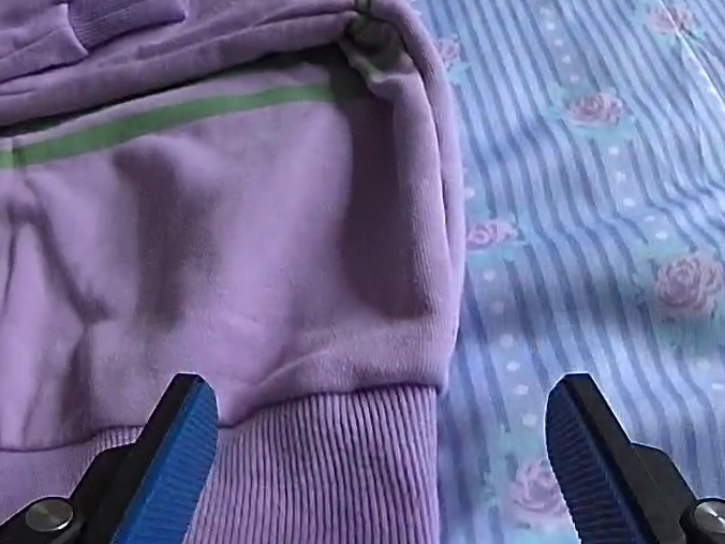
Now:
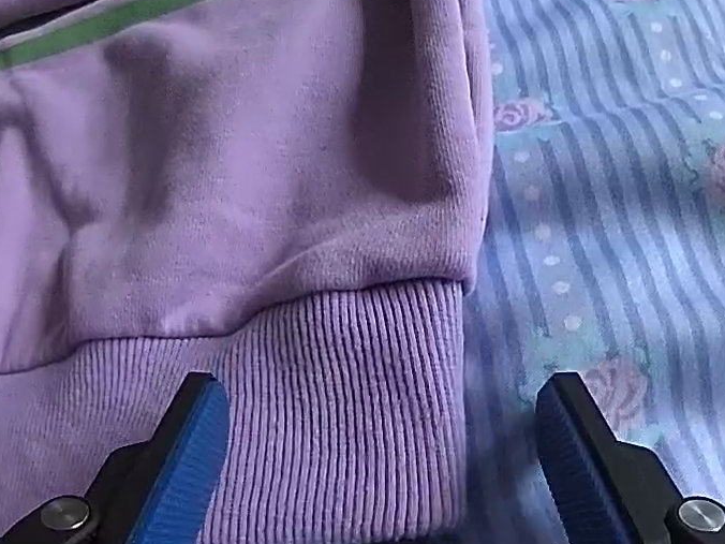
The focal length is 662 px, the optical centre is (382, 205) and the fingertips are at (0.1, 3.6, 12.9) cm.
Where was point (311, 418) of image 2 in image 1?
[308, 499]
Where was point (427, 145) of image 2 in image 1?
[407, 269]
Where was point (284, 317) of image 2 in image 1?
[284, 413]
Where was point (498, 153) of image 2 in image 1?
[468, 273]
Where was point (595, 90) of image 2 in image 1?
[557, 211]
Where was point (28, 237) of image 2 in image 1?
[44, 328]
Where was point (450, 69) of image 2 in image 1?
[429, 200]
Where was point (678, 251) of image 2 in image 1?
[623, 357]
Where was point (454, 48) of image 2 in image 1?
[432, 180]
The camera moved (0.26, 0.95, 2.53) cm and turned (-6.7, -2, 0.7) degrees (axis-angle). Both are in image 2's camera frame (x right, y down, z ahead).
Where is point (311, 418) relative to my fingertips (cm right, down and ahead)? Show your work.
Match in image 1: (308, 499)
Lens distortion: too large to triangulate
Estimated depth ≈ 12.4 cm
Right of the camera = (x - centre x) · depth / focal length = (311 - 382) · 12.4 / 662 = -1.3 cm
Down from the camera = (y - centre y) · depth / focal length = (418 - 205) · 12.4 / 662 = 4.0 cm
From the fingertips = (right, down, depth) - fingertips = (-1.3, 4.0, 12.4) - (0.1, 3.6, 12.9) = (-1.4, 0.4, -0.5) cm
Is that point where the fingertips would close? yes
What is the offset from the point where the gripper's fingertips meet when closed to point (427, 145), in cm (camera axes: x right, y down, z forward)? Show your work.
Match in image 1: (407, 269)
Lens distortion: small
Without the rotation = (407, 269) rotated by (6.7, 2, -0.7) degrees = (430, 191)
Shift in y = 191 - 145 = 46 px
Pixels from centre = 191 - 205 = -14 px
Depth = (focal length · move down - pixels from centre · move ahead) / shift = (662 · 0.95 - (-14) · 2.53) / 46 = (628.9 - (-35.42)) / 46 = 664.32 / 46 = 14.4 cm
Right of the camera = (x - centre x) · depth / focal length = (427 - 382) · 14.4 / 662 = 1.0 cm
Down from the camera = (y - centre y) · depth / focal length = (145 - 205) · 14.4 / 662 = -1.3 cm
From the fingertips = (right, down, depth) - fingertips = (1.0, -1.3, 14.4) - (0.1, 3.6, 12.9) = (0.9, -4.9, 1.5) cm
Is that point where the fingertips would close? no
